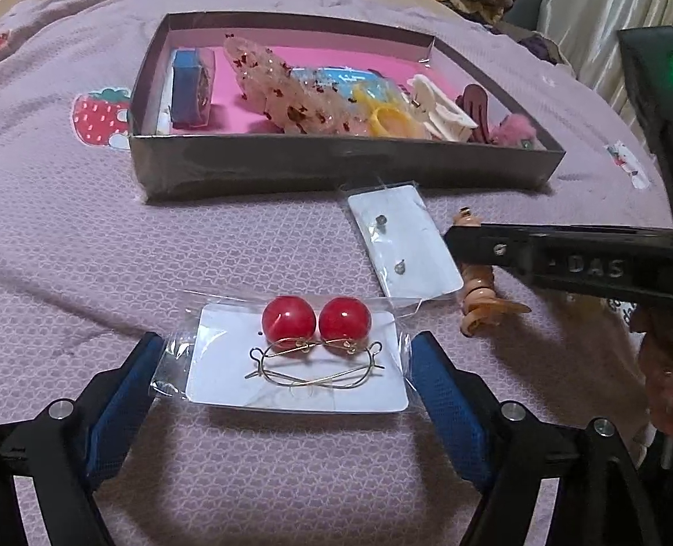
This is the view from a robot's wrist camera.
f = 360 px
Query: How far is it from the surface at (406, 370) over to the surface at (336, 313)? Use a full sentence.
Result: The direct distance between the surface at (406, 370) and the surface at (336, 313) works out to 0.03 m.
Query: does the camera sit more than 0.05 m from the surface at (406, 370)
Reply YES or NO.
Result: YES
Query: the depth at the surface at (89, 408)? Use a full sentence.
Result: The camera sees the surface at (89, 408) at a depth of 0.06 m.
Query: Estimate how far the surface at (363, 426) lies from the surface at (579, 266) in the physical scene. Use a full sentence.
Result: The distance of the surface at (579, 266) from the surface at (363, 426) is about 0.10 m.
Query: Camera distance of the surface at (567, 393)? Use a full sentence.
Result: The distance between the camera and the surface at (567, 393) comes out to 0.16 m.
